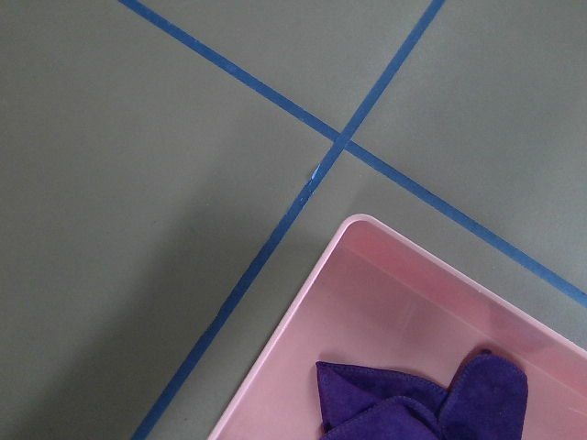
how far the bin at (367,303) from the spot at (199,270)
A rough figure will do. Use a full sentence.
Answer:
In the real scene, the bin at (367,303) and the spot at (199,270) are separated by 0.15 m, point to point.
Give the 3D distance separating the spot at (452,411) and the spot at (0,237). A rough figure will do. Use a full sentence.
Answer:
In the real scene, the spot at (452,411) and the spot at (0,237) are separated by 0.40 m, point to point.
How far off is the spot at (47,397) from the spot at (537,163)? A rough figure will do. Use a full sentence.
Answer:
In the real scene, the spot at (537,163) and the spot at (47,397) are separated by 0.47 m, point to point.
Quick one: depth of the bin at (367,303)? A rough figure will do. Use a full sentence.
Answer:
From the lens, the bin at (367,303) is about 0.36 m away.
